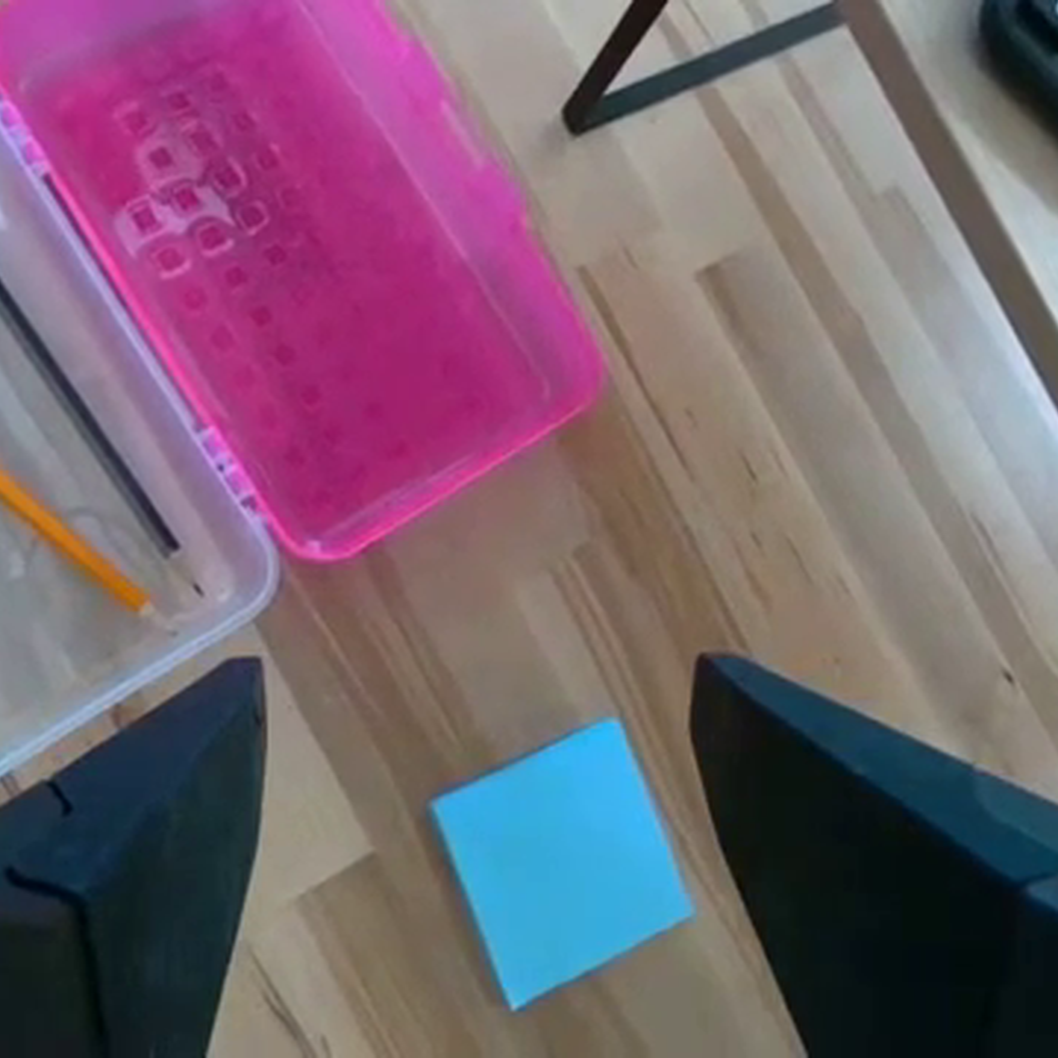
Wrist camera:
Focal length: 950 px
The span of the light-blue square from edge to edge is 8.1 cm.
